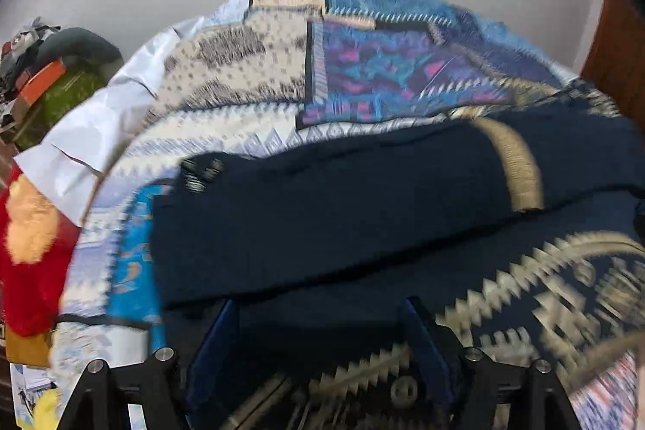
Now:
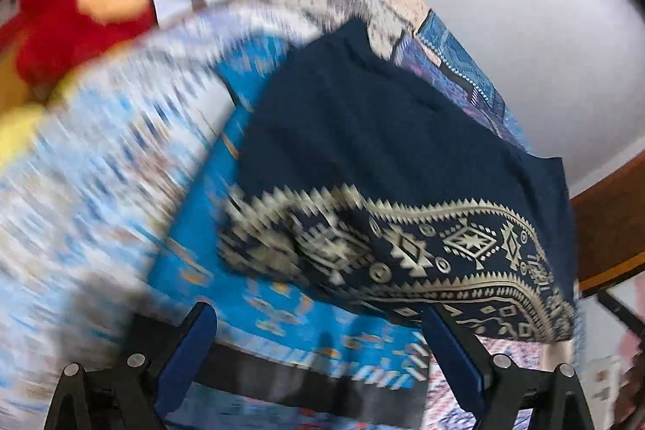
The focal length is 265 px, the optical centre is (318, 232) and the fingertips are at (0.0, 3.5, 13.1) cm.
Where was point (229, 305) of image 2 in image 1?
out of view
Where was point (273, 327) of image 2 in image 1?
out of view
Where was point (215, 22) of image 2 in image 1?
[107, 201]
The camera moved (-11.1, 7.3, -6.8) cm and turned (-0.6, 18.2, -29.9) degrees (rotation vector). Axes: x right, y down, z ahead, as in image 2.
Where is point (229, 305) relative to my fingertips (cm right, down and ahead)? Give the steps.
Match in image 1: out of view, so can't triangulate
Estimated depth ≈ 14.0 cm
Right of the camera ≈ -5.1 cm
Down from the camera ≈ 4.1 cm
From the fingertips = (right, down, depth) − fingertips = (-5.1, 4.1, 14.0) − (0.0, 3.5, 13.1) = (-5.1, 0.6, 0.9) cm
Is that point where the fingertips would close? no
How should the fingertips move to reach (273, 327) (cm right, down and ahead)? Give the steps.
Match in image 1: out of view, so can't triangulate
Estimated depth ≈ 15.4 cm
Right of the camera ≈ -2.8 cm
Down from the camera ≈ 5.9 cm
From the fingertips = (right, down, depth) − fingertips = (-2.8, 5.9, 15.4) − (0.0, 3.5, 13.1) = (-2.8, 2.4, 2.3) cm
Is that point where the fingertips would close? no
